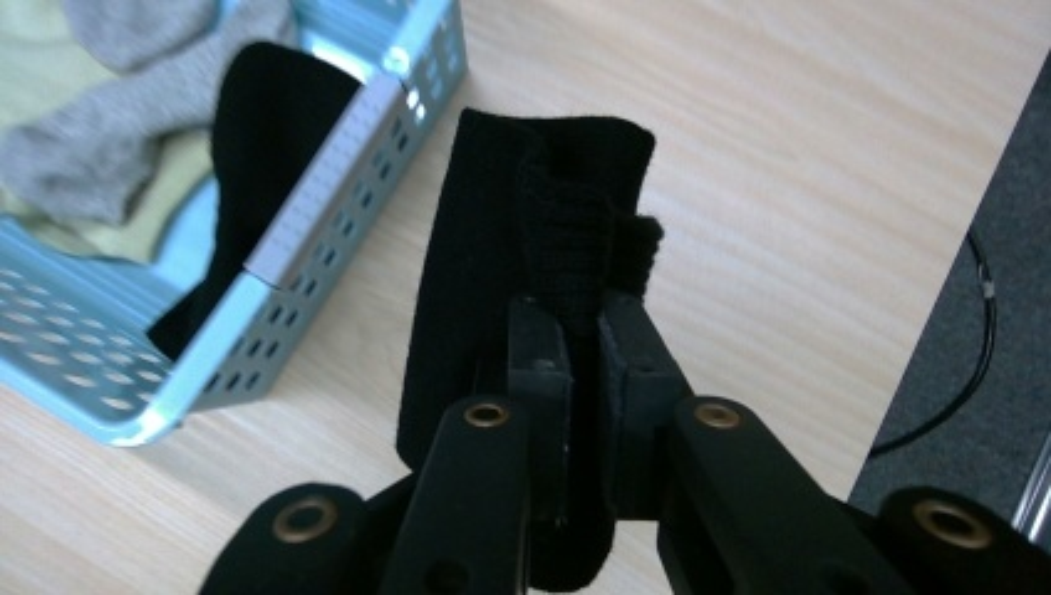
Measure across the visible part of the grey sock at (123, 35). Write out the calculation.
True span ≈ 5.8 cm
Edge pixels: (75, 35), (197, 35)
Span in pixels = 197 - 75 = 122 px
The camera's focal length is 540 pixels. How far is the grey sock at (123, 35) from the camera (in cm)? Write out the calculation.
Depth = focal length · true span / span in pixels = 540 · 5.8 / 122 = 25.7 cm
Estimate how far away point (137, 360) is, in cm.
21.6
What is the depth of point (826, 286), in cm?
24.8
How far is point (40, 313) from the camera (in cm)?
21.1
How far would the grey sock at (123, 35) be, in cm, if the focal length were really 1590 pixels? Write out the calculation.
Depth = focal length · true span / span in pixels = 1590 · 5.8 / 122 = 75.6 cm
